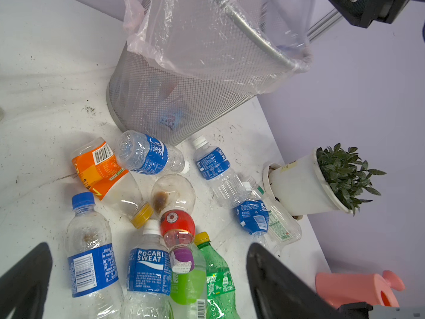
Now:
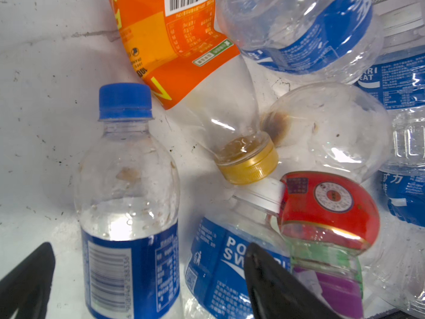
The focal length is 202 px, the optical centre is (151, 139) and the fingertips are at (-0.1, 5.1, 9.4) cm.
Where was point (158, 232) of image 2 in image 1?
[102, 245]
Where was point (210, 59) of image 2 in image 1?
[115, 176]
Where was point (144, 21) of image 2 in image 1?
[87, 169]
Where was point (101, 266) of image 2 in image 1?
[79, 267]
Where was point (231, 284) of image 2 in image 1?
[143, 270]
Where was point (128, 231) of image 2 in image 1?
[89, 247]
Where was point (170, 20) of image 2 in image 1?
[97, 166]
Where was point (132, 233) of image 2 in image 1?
[91, 247]
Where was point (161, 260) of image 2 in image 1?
[105, 258]
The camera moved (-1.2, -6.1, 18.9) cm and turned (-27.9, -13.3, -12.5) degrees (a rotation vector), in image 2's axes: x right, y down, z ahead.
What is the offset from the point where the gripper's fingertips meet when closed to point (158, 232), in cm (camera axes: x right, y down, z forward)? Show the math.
In image 1: (102, 245)
Lens distortion: small, but non-square pixels can throw off triangulation
Depth by eye ~ 9.8 cm
Right of the camera ~ 0.4 cm
Down from the camera ~ 4.2 cm
From the fingertips = (right, down, depth) - fingertips = (0.4, 4.2, 9.8) - (-0.1, 5.1, 9.4) = (0.5, -0.9, 0.4) cm
Between the fingers? maybe
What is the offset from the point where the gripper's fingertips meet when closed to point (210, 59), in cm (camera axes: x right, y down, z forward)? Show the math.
In image 1: (115, 176)
Lens distortion: small
Corrected for the turn = (115, 176) rotated by (27.9, 13.3, 12.5) degrees = (166, 72)
Disparity in x = 166 - 210 = -44 px
Pixels from centre = 166 - 151 = 15 px
Depth = (focal length * move right - pixels from centre * move ahead) / disparity = (202 * (-1.2) - 15 * 18.9) / (-44) = (-242.4 - 283.5) / (-44) = -525.9 / (-44) = 12.0 cm
Right of the camera ~ 3.5 cm
Down from the camera ~ -4.5 cm
From the fingertips = (right, down, depth) - fingertips = (3.5, -4.5, 12.0) - (-0.1, 5.1, 9.4) = (3.6, -9.6, 2.6) cm
Between the fingers? no
